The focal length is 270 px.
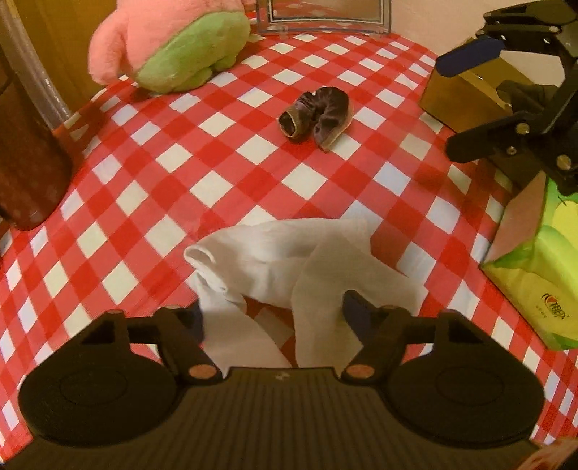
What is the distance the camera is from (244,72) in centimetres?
28.5

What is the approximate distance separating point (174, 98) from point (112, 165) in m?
0.103

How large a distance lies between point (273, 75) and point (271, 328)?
0.889 ft

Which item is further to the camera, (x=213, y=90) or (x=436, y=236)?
(x=213, y=90)

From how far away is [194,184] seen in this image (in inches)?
8.55

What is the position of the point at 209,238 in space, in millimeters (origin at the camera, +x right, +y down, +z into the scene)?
(-48, 6, 172)

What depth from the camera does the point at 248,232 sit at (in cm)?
17.6

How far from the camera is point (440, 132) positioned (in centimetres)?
24.7

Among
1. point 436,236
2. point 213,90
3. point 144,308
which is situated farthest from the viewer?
point 213,90

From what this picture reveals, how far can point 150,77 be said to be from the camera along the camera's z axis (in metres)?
0.229

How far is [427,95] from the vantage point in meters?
0.243

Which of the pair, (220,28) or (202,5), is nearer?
(202,5)

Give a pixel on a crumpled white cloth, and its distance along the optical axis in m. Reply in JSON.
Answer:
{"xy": [289, 263], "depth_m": 0.165}

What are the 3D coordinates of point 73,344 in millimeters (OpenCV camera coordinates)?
(-65, 36, 59)

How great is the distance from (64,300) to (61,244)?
5.7cm

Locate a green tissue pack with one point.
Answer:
(542, 267)

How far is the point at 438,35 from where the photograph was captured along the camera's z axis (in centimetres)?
31.2

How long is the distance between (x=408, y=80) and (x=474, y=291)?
10.78 inches

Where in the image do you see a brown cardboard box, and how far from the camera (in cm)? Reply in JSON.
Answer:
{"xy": [466, 90], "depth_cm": 19.9}

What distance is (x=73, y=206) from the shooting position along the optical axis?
0.691ft
